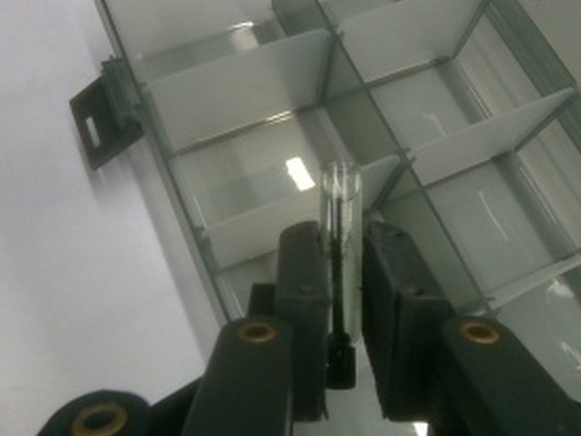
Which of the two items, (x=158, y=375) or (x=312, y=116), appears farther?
(x=312, y=116)

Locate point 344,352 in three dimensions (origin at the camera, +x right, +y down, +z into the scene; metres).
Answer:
(0.011, 0.027, 0.090)

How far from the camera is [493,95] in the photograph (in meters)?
0.190

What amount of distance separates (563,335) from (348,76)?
0.118 m

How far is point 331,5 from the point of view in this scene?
0.663ft

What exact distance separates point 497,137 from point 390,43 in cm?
5.2

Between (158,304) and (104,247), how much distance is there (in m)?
0.029

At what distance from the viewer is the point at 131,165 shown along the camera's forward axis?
172 mm

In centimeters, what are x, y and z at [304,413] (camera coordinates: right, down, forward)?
(0.2, 3.3, 7.6)

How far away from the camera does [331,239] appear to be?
0.294 feet

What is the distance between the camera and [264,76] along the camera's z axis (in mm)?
155

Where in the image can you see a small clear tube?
[337,199]

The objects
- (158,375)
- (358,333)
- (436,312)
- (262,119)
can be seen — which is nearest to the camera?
(436,312)

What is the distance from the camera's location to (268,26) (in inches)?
7.63

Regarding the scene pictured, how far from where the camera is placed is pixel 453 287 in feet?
0.431

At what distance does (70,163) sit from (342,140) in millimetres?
103

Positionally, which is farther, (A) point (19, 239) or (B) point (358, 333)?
(A) point (19, 239)

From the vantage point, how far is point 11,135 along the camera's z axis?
173 millimetres
